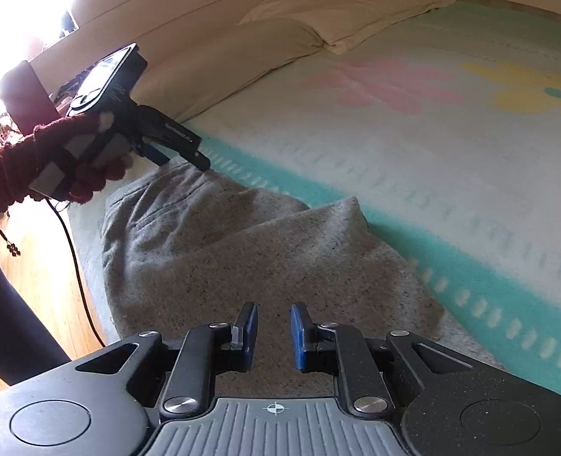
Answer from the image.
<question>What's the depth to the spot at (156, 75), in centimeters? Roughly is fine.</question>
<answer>56 cm</answer>
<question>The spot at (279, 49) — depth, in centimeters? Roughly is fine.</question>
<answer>65 cm</answer>
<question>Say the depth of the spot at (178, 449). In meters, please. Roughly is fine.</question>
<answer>0.04 m</answer>
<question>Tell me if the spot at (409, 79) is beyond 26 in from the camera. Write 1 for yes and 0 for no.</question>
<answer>0</answer>
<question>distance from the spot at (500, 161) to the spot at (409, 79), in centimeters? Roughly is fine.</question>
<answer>26 cm</answer>
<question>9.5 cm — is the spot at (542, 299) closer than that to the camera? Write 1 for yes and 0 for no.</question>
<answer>0</answer>
